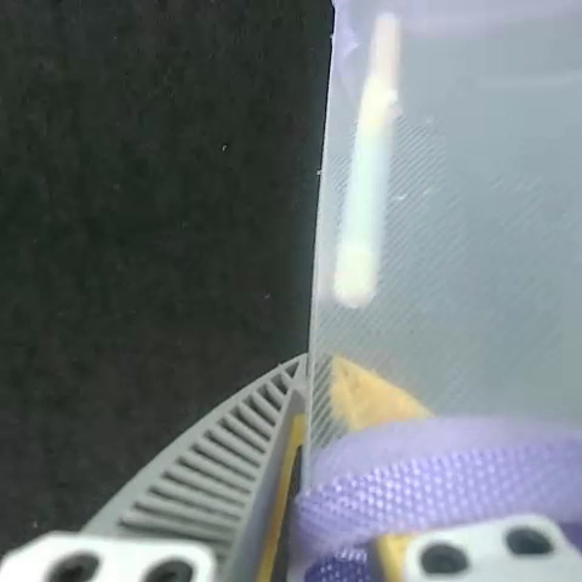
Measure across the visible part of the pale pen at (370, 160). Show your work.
True size ≈ 1.3 cm
Edge pixels: (352, 158), (389, 162)
Size in the image = √((389 - 352)² + (162 - 158)²) = 37 px
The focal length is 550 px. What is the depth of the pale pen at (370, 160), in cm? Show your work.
Depth = focal length × true size / size in the image = 550 × 1.3 / 37 = 19.3 cm
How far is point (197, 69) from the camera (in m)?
0.229
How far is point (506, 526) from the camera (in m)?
0.065
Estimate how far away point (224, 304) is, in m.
0.248
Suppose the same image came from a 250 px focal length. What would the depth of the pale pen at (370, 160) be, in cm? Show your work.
Depth = focal length × true size / size in the image = 250 × 1.3 / 37 = 8.8 cm
